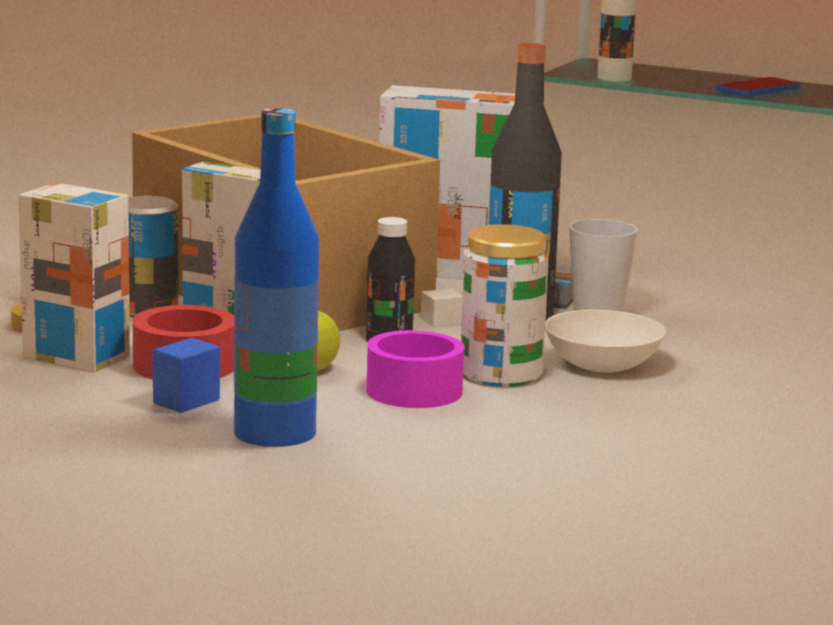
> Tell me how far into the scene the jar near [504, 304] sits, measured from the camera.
1.98 m
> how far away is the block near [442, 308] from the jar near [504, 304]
0.22 m
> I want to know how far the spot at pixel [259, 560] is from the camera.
1.60 m
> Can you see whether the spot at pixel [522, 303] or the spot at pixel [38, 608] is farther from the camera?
The spot at pixel [522, 303]
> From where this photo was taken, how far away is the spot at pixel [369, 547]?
1.63 m
